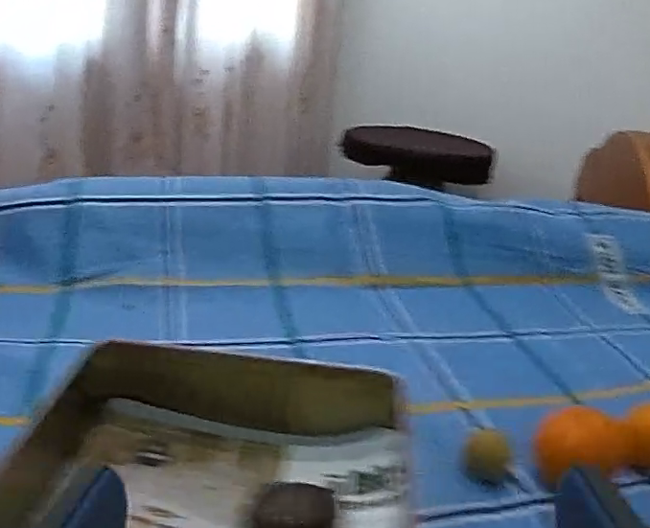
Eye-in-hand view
Is the distance from the camera to the spot at (576, 92) smaller than the distance from the camera to the spot at (71, 3)?
Answer:
No
Could you estimate how far the spot at (358, 490) is from the camera in m?
Answer:
0.24 m
Guess how far the spot at (354, 29) is from the lens. Report lengths in m.
Answer:
2.55 m
which one is more distant the spot at (399, 189) or the spot at (365, 112)
Answer:
The spot at (365, 112)
For this image, determine the depth of the spot at (481, 23). Report lengths in m.
Answer:
2.38 m
